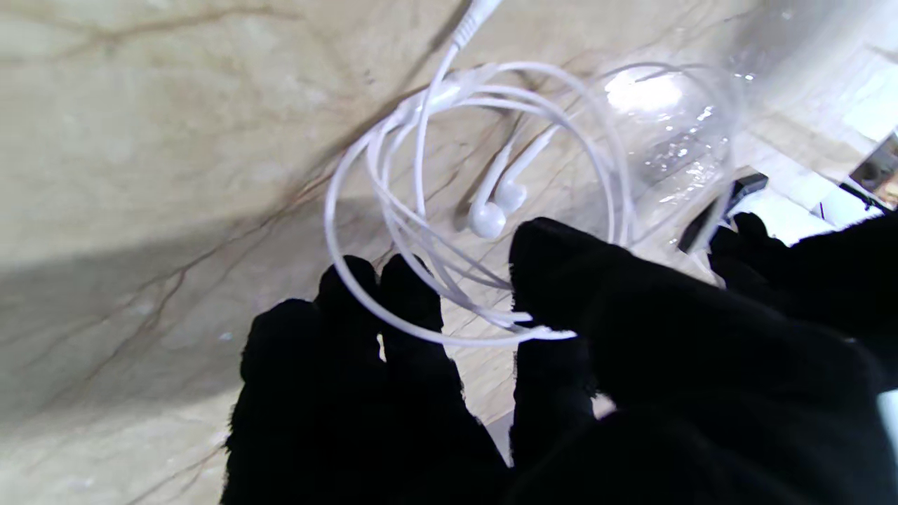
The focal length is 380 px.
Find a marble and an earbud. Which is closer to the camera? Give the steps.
Marble: at (191, 104), depth: about 8.8 cm
Earbud: at (485, 214), depth: about 16.9 cm
Compare the depths: 8.8 < 16.9
Closer to the camera: marble
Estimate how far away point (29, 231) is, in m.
0.087
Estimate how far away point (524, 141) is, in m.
0.157
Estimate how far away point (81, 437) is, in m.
0.138
